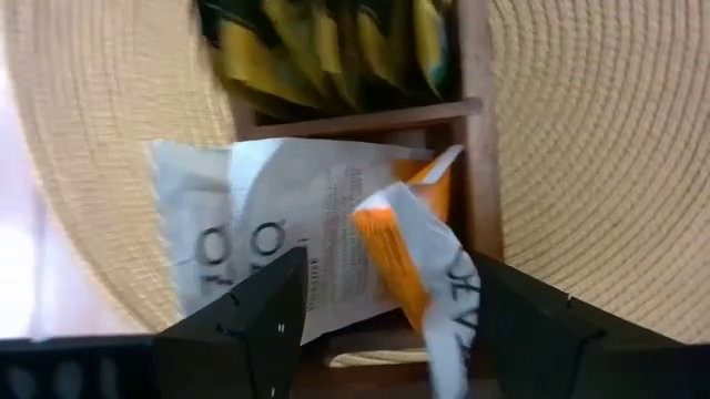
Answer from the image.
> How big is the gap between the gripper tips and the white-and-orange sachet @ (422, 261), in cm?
1.7 cm in a straight line.
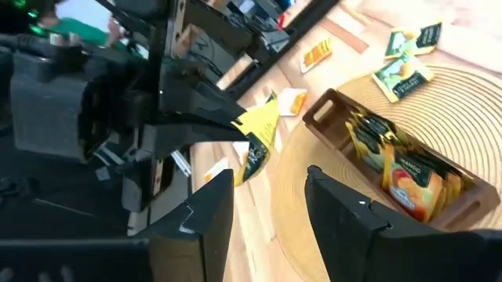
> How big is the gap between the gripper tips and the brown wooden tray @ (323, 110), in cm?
34.1 cm in a straight line.
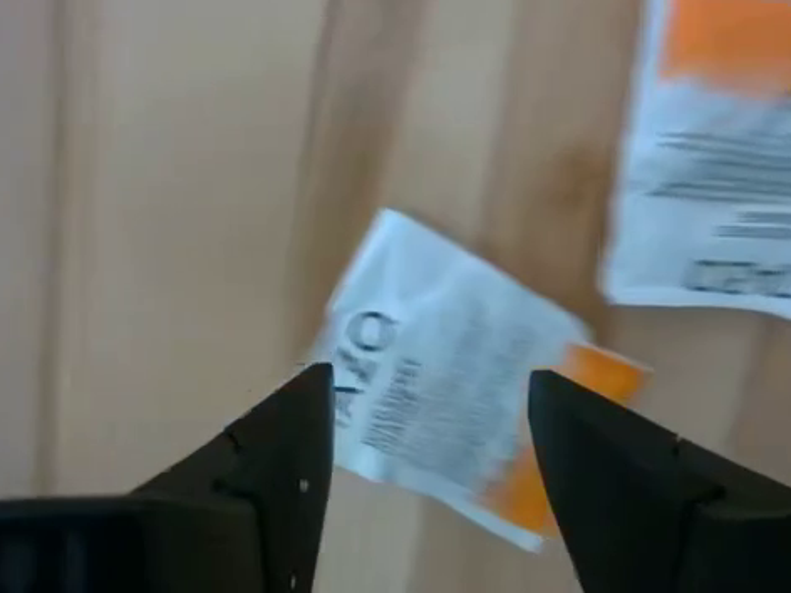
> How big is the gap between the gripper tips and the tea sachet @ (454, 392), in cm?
3.6 cm in a straight line.
